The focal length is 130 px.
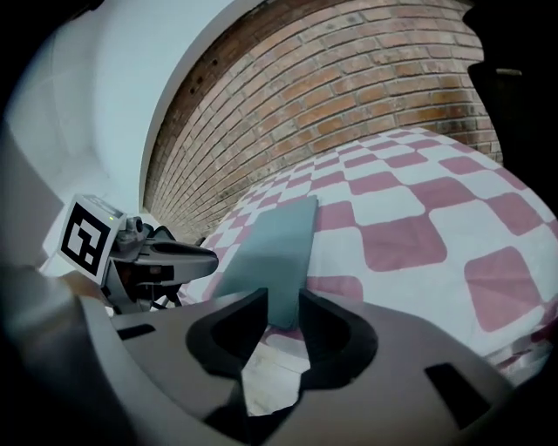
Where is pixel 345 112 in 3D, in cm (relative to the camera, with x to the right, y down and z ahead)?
(23.6, -40.4, 36.7)

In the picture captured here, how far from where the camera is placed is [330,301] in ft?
0.255

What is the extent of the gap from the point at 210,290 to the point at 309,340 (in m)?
0.205

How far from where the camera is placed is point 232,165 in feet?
2.219

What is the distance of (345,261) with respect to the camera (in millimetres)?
132

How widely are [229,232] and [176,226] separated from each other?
5.767 ft

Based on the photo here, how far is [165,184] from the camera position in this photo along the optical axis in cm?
100.0

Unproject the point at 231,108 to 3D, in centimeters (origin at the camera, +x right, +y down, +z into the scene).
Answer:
(-22.1, -52.0, 46.2)

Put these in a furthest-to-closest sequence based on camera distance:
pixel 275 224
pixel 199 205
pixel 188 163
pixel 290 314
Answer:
pixel 199 205, pixel 188 163, pixel 275 224, pixel 290 314

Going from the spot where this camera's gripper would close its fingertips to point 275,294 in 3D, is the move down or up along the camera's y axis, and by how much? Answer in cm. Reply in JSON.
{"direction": "down", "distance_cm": 2.6}

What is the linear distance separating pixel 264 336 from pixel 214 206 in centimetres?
103.2

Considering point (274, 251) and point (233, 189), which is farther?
point (233, 189)

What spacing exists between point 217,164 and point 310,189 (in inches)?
25.60

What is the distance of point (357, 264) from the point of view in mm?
122

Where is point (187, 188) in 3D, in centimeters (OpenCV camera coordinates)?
(-76.9, -29.1, 93.6)

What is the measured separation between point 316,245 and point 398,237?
0.098m

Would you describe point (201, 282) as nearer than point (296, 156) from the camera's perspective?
Yes

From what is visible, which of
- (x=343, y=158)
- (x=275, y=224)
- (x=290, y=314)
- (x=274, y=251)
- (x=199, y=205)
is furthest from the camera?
(x=199, y=205)

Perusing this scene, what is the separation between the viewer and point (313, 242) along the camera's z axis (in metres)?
0.178

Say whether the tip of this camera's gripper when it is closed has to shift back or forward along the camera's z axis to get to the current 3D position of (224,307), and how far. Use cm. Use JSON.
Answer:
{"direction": "back", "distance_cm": 3.7}

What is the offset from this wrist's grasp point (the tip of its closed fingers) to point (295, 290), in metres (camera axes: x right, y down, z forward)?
(0.022, 0.016, 0.021)

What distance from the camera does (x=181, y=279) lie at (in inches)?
4.95

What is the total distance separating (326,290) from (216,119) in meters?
0.785

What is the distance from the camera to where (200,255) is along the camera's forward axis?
6.33 inches

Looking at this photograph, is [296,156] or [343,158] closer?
[343,158]

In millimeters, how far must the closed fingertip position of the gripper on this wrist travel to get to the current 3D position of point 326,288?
56

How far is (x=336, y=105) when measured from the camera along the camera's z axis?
1.180 ft
